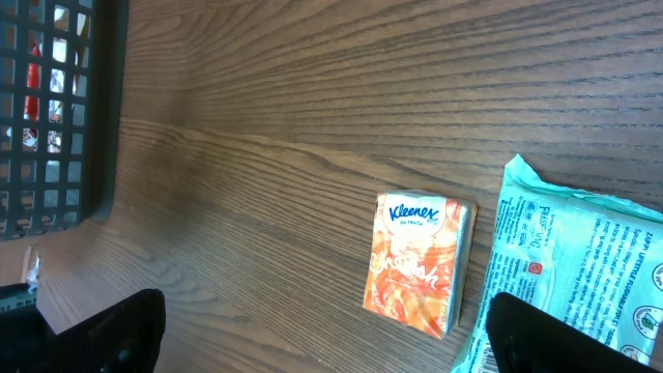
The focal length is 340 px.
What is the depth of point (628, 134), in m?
0.153
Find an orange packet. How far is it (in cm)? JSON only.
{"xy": [425, 221], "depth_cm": 18.1}
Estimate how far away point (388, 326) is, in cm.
22.4
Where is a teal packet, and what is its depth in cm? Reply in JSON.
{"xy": [576, 260], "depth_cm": 14.3}
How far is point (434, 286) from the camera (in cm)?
17.8
